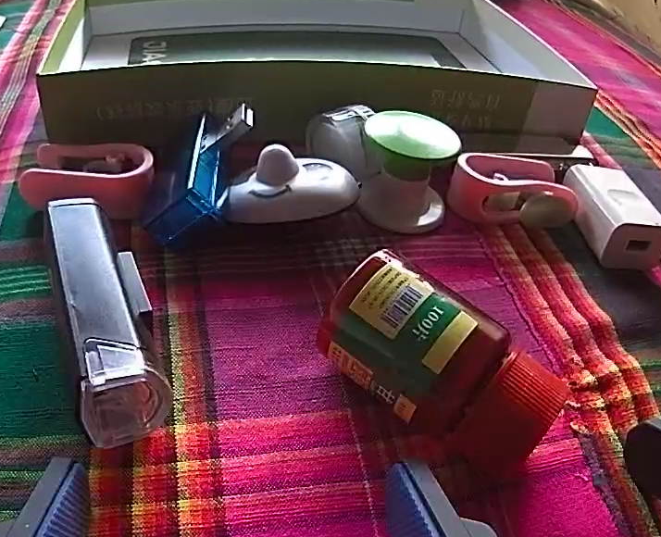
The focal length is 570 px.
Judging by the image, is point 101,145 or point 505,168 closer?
point 101,145

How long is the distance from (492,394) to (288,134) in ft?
0.472

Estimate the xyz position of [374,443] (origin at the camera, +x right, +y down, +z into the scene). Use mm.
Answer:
(11, 42, 133)

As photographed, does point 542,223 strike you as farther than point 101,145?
Yes

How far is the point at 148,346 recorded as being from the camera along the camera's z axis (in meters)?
0.120

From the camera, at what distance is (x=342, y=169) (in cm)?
18.1

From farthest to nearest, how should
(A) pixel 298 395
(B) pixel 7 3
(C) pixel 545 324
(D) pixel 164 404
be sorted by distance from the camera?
1. (B) pixel 7 3
2. (C) pixel 545 324
3. (A) pixel 298 395
4. (D) pixel 164 404

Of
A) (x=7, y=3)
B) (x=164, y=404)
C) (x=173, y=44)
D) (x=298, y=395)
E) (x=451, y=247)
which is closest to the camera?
(x=164, y=404)

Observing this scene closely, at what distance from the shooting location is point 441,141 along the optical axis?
187 mm

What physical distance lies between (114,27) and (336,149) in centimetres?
20.0

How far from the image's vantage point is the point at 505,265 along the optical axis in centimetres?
19.0

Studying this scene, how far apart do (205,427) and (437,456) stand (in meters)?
0.057

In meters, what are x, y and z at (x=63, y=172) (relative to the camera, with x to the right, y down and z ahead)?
(-0.087, -0.034, 0.173)

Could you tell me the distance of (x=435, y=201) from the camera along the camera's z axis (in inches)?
8.11

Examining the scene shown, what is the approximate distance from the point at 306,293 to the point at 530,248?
88mm

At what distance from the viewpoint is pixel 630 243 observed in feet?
0.632

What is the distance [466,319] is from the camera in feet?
0.405

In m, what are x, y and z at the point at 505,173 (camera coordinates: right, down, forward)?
(0.068, -0.037, 0.211)

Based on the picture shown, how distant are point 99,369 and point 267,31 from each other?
27.0 cm

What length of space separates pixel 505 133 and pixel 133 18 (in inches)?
8.73

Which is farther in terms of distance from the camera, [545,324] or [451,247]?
[451,247]

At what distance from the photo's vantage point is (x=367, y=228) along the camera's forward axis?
0.638ft

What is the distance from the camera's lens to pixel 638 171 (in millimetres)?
263
